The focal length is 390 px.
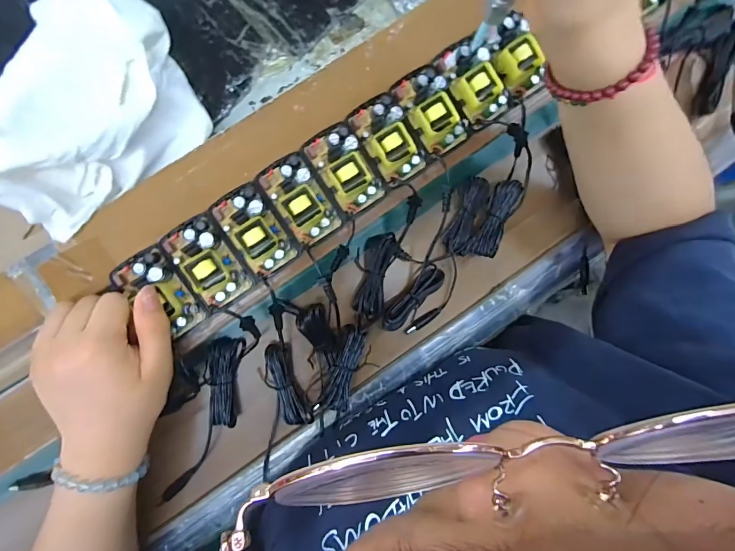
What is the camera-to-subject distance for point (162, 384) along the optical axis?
0.28 metres

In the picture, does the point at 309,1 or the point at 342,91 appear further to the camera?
the point at 309,1

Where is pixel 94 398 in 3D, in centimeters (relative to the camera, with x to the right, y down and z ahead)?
(-17.6, 7.9, 25.2)

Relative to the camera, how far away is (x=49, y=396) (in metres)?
0.25

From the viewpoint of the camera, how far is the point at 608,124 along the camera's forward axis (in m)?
0.25

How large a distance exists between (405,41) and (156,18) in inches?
7.56

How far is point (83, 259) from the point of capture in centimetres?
29.0

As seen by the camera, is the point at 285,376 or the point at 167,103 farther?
the point at 285,376

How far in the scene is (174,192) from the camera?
0.30m

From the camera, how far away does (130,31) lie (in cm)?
28.2

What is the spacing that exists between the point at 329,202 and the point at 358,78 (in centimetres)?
10.5

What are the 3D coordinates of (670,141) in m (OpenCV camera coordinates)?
(0.199, -0.088, 0.258)

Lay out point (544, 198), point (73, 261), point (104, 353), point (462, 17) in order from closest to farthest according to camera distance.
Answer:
point (104, 353)
point (73, 261)
point (462, 17)
point (544, 198)

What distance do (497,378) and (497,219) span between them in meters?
0.14

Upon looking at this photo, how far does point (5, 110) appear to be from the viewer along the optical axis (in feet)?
0.80

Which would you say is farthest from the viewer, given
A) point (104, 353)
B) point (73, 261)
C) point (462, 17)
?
point (462, 17)

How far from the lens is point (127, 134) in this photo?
0.27 m

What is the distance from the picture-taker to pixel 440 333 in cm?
37.5

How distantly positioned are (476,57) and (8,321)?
41.3 centimetres

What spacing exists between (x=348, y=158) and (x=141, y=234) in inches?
6.60

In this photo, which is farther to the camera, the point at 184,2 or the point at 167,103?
the point at 184,2

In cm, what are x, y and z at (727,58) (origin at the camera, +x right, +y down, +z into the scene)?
(35.4, -21.4, 38.6)

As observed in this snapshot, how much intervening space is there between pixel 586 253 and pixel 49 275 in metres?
0.46
